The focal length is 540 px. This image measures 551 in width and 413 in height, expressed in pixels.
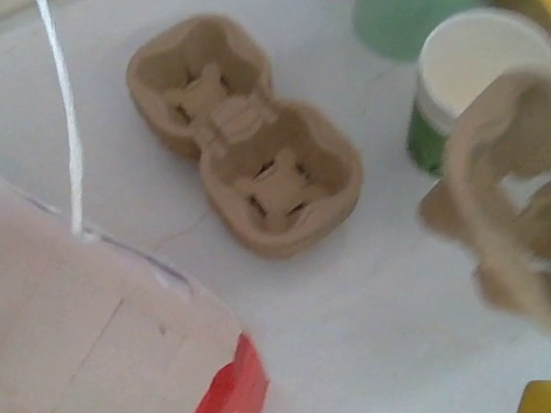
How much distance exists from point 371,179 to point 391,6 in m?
0.147

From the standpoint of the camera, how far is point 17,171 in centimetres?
48.9

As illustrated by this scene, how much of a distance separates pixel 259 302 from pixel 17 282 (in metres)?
0.211

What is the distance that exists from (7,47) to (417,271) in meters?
0.462

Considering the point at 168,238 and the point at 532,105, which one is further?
the point at 168,238

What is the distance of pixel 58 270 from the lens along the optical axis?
452 mm

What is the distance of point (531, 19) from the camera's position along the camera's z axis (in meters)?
0.488

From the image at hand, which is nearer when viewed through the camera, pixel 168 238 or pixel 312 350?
pixel 312 350

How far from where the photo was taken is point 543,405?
3.51 inches

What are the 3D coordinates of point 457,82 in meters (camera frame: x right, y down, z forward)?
(0.119, -0.081, 0.361)

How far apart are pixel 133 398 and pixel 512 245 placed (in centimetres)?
32.2

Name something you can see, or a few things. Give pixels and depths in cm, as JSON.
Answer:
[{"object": "coffee cup", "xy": [483, 63], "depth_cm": 36.6}, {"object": "white paper bag", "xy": [6, 337], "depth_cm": 43.3}, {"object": "brown two-cup cardboard carrier", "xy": [244, 136], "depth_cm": 40.8}]

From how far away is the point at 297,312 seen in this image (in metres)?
0.434

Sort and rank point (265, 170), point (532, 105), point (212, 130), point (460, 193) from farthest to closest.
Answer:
point (265, 170) > point (212, 130) > point (532, 105) > point (460, 193)

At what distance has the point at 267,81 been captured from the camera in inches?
16.49

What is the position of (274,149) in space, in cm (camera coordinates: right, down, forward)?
(-0.2, -4.5, 43.3)

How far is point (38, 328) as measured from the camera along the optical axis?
43.4 centimetres

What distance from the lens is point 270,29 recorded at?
53.6 cm
